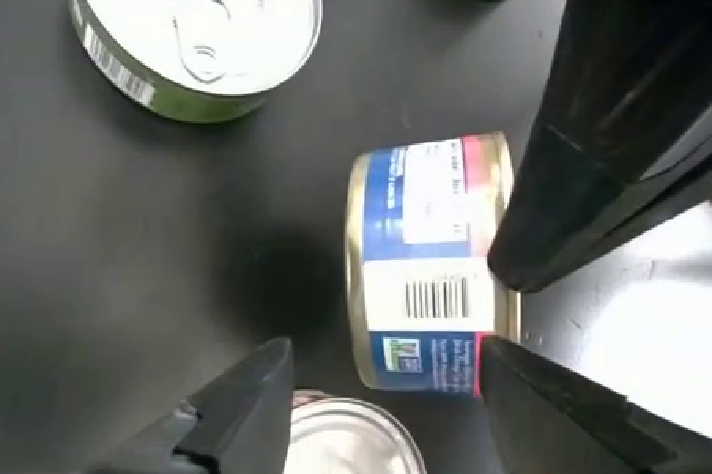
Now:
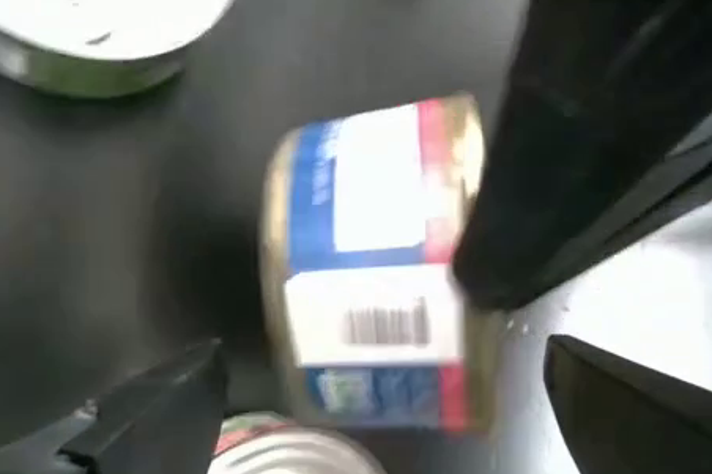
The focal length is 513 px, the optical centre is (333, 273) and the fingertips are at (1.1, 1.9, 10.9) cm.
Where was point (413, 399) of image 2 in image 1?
[452, 362]
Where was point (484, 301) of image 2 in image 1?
[512, 285]
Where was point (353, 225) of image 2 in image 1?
[417, 225]
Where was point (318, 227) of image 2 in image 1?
[390, 226]
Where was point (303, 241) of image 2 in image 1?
[378, 237]
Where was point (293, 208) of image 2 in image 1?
[374, 213]
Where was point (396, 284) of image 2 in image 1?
[447, 270]
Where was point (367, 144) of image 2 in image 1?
[427, 166]
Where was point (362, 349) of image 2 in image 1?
[417, 320]
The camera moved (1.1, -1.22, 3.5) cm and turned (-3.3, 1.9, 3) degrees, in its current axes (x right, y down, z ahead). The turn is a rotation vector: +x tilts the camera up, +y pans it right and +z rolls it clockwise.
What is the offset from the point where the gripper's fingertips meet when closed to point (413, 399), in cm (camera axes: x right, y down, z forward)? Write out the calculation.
Same point in image 1: (452, 362)
Lens distortion: small
With the camera's turn undone = (452, 362) rotated by (3.3, -1.9, -3) degrees = (437, 326)
Disparity in y = 326 − 399 = -73 px
Pixels from centre = 326 − 273 = 53 px
Depth = (focal length × move down − pixels from centre × move ahead) ÷ disparity = (513 × (-1.22) − 53 × 3.5) ÷ (-73) = (-625.86 − 185.5) ÷ (-73) = -811.36 ÷ (-73) = 11.1 cm
Right of the camera = (x − centre x) × depth ÷ focal length = (413 − 333) × 11.1 ÷ 513 = 1.7 cm
Down from the camera = (y − centre y) × depth ÷ focal length = (399 − 273) × 11.1 ÷ 513 = 2.7 cm
Offset = (right, down, depth) − fingertips = (1.7, 2.7, 11.1) − (1.1, 1.9, 10.9) = (0.6, 0.8, 0.2) cm
Between the fingers? yes
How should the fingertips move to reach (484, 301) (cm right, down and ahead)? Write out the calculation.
Same point in image 1: (512, 285)
Lens distortion: small
With the camera's turn undone = (512, 285) rotated by (3.3, -1.9, -3) degrees = (493, 247)
Disparity in y = 247 − 301 = -54 px
Pixels from centre = 247 − 273 = -26 px
Depth = (focal length × move down − pixels from centre × move ahead) ÷ disparity = (513 × (-1.22) − (-26) × 3.5) ÷ (-54) = (-625.86 − (-91)) ÷ (-54) = -534.86 ÷ (-54) = 9.9 cm
Right of the camera = (x − centre x) × depth ÷ focal length = (484 − 333) × 9.9 ÷ 513 = 2.9 cm
Down from the camera = (y − centre y) × depth ÷ focal length = (301 − 273) × 9.9 ÷ 513 = 0.5 cm
Offset = (right, down, depth) − fingertips = (2.9, 0.5, 9.9) − (1.1, 1.9, 10.9) = (1.8, -1.4, -1.0) cm
Between the fingers? maybe
